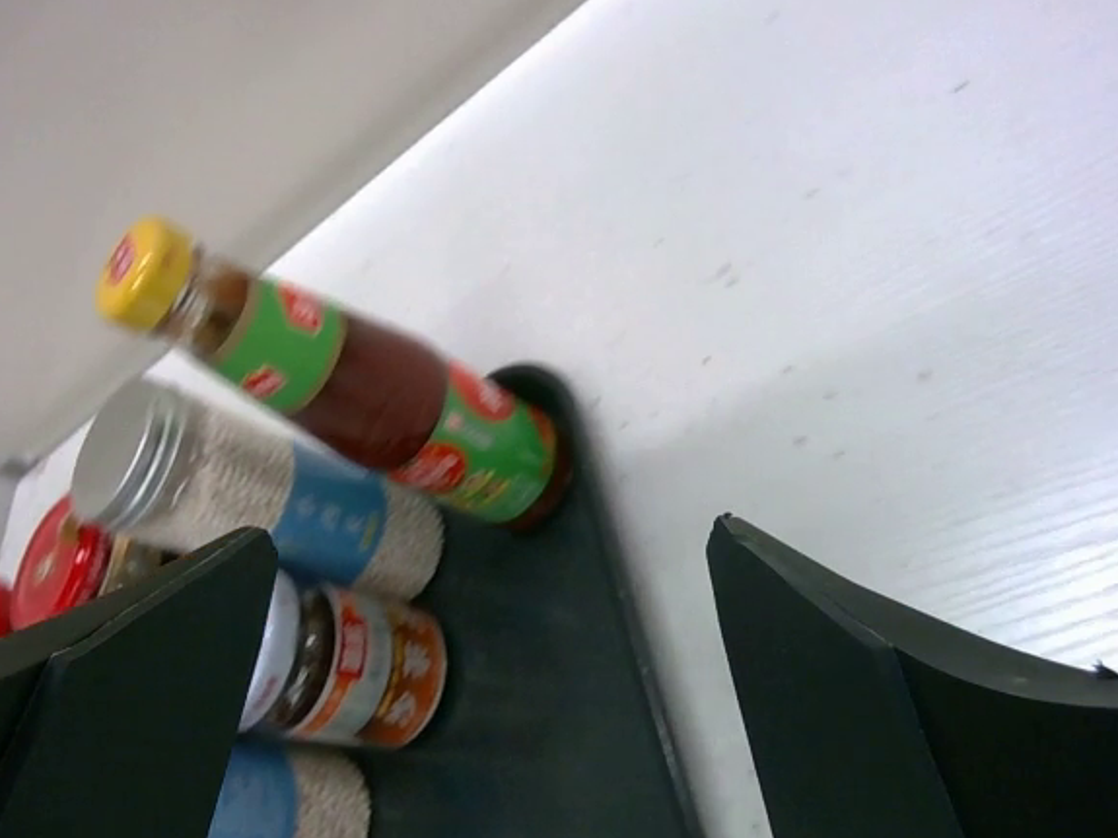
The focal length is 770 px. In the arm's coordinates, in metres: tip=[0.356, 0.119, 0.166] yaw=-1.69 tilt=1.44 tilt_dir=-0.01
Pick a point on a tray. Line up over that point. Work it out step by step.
Tray: pixel (539, 794)
Going straight down, the gripper lands at: (789, 676)
Error right in the picture ≈ -0.101 m
Error up in the picture ≈ -0.027 m
Picture right, in the arm's axes = (cos(yaw), sin(yaw)) = (cos(-1.69), sin(-1.69)) = (-0.119, -0.993)
Picture up, in the arm's axes = (-sin(yaw), cos(yaw)) = (0.993, -0.119)
Move = error right · picture right + error up · picture up = -0.101 · (-0.119, -0.993) + (-0.027) · (0.993, -0.119) = (-0.015, 0.104) m
Goal = tip + move = (0.356, 0.119) + (-0.015, 0.104) = (0.341, 0.223) m
Distance to move = √((-0.015)² + 0.104²) = 0.105 m
Already lined up (within 0.02 m)? 0.105 ≥ 0.02, so no
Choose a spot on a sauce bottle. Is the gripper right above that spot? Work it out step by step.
Sauce bottle: pixel (397, 407)
Going straight down, the gripper lands at: (789, 676)
Error right in the picture ≈ -0.077 m
Error up in the picture ≈ 0.083 m
Picture right, in the arm's axes = (cos(yaw), sin(yaw)) = (cos(-1.69), sin(-1.69)) = (-0.119, -0.993)
Picture up, in the arm's axes = (-sin(yaw), cos(yaw)) = (0.993, -0.119)
Move = error right · picture right + error up · picture up = -0.077 · (-0.119, -0.993) + 0.083 · (0.993, -0.119) = (0.092, 0.067) m
Goal = tip + move = (0.356, 0.119) + (0.092, 0.067) = (0.448, 0.186) m
Distance to move = √(0.092² + 0.067²) = 0.114 m
Lined up (within 0.02 m)? 0.114 ≥ 0.02, so no
